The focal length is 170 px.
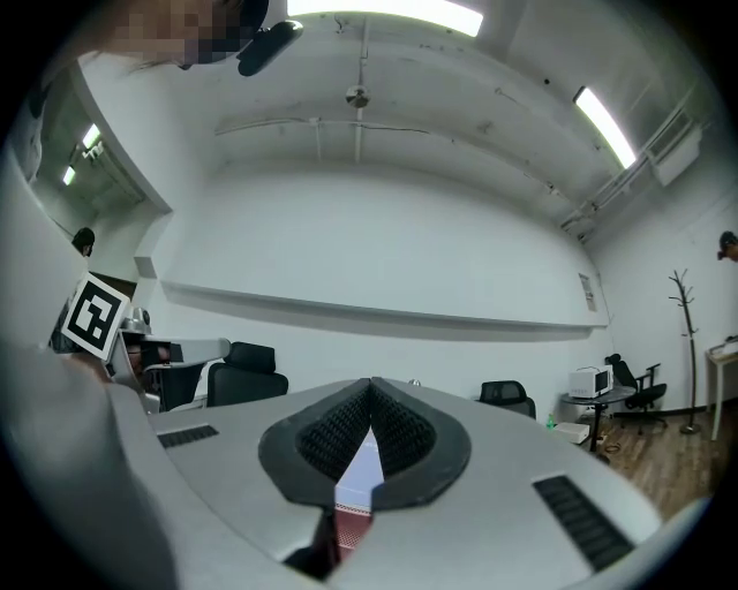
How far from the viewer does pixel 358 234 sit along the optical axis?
1312mm

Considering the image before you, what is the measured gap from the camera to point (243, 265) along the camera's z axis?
1.138m

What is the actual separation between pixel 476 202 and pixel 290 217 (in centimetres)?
194.1

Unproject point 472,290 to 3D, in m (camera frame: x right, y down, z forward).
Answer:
(0.791, -0.011, 1.246)

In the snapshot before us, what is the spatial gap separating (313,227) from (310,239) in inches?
4.59

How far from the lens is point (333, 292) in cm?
112.9

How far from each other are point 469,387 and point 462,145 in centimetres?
216.7

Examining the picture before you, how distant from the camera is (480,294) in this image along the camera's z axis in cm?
124.3

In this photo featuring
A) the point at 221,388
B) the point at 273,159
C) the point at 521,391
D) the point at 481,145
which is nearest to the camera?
the point at 221,388

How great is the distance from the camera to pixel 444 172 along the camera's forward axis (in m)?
1.692

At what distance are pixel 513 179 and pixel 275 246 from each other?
2.700 meters

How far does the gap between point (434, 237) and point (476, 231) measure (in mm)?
523

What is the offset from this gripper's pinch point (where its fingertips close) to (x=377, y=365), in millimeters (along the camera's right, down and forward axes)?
(54, 439, 1005)

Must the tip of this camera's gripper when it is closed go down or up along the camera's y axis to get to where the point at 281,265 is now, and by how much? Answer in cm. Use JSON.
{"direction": "up", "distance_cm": 24.5}

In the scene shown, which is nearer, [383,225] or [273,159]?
[383,225]

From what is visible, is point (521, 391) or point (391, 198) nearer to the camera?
point (521, 391)

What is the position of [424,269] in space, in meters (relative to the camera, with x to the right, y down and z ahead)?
(0.406, -0.174, 1.264)

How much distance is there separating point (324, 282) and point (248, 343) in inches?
26.57

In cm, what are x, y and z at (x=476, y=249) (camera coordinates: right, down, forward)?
(95.1, -38.5, 139.9)

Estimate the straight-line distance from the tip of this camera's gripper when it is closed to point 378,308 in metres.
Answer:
1.018

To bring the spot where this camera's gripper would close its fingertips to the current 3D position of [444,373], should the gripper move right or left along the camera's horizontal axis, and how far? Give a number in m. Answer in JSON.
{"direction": "right", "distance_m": 0.537}

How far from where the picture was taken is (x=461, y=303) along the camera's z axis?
1.197 m

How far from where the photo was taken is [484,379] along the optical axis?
1134 mm

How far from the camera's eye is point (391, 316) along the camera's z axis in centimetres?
124.5

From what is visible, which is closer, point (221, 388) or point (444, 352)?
point (221, 388)

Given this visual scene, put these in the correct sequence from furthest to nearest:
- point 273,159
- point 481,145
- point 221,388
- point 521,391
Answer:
point 273,159
point 481,145
point 521,391
point 221,388

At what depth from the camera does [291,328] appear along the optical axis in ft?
3.725
